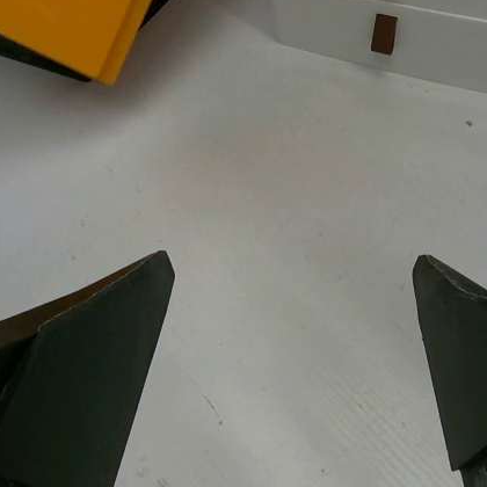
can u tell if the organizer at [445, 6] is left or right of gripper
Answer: I'm going with right.
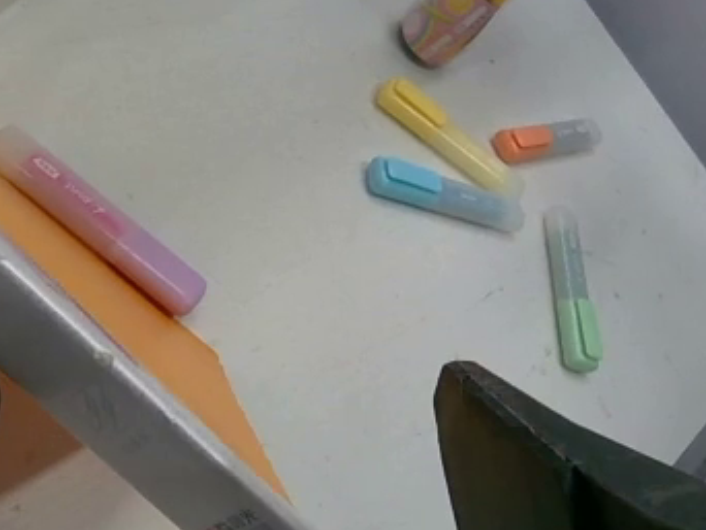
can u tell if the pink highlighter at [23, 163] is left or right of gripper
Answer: I'm going with left.
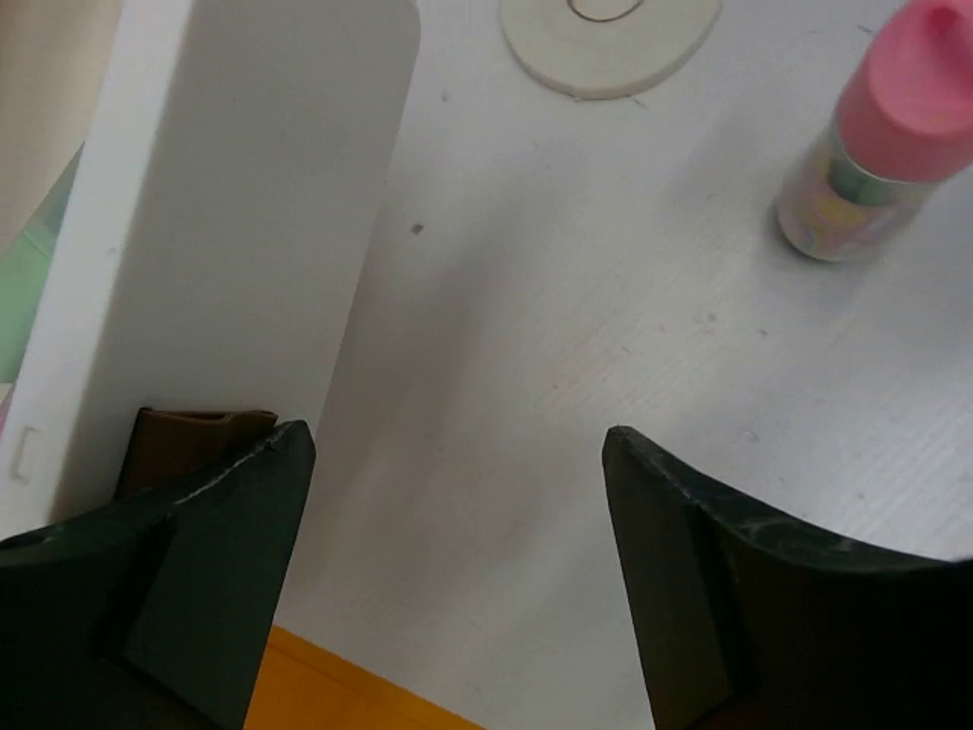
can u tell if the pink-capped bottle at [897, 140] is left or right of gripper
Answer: I'm going with right.
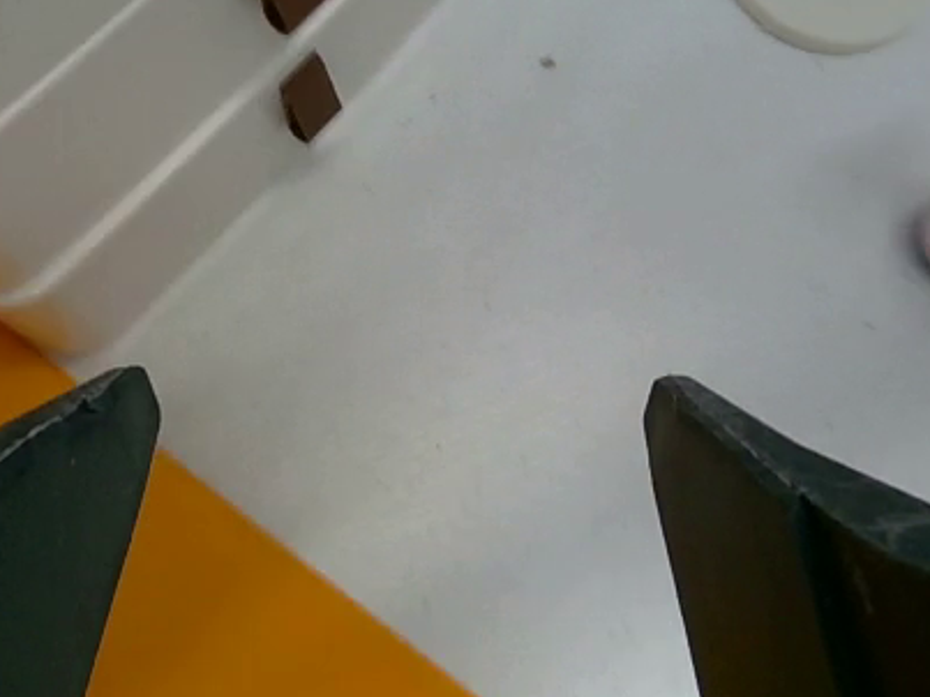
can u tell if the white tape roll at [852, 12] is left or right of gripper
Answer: I'm going with right.
